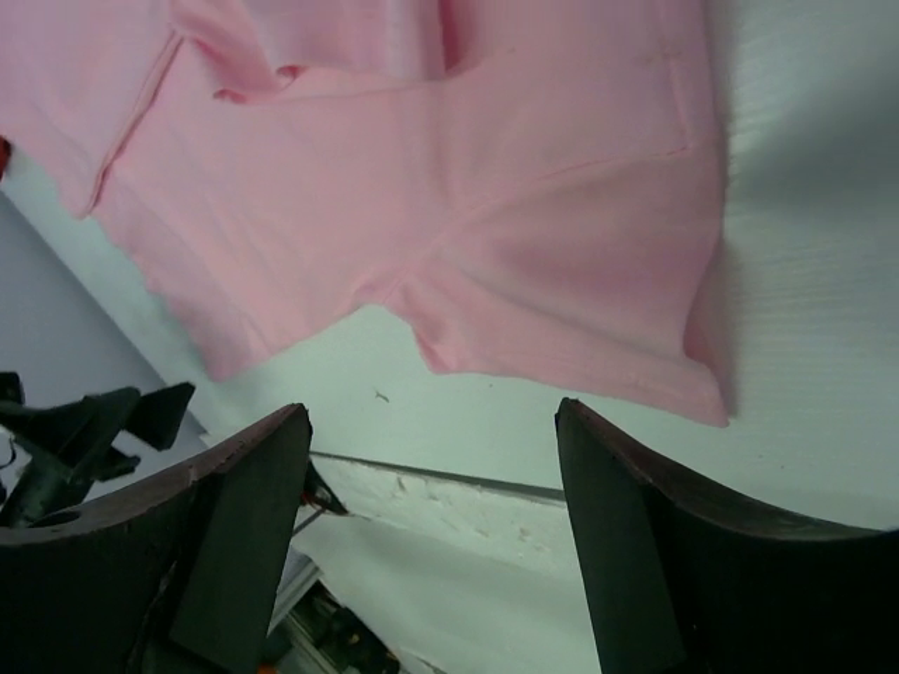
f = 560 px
L/R offset to the pink cloth at pixel (523, 202) - 3.2 cm to the right
depth at the pink cloth at pixel (523, 202) - 20.7 cm
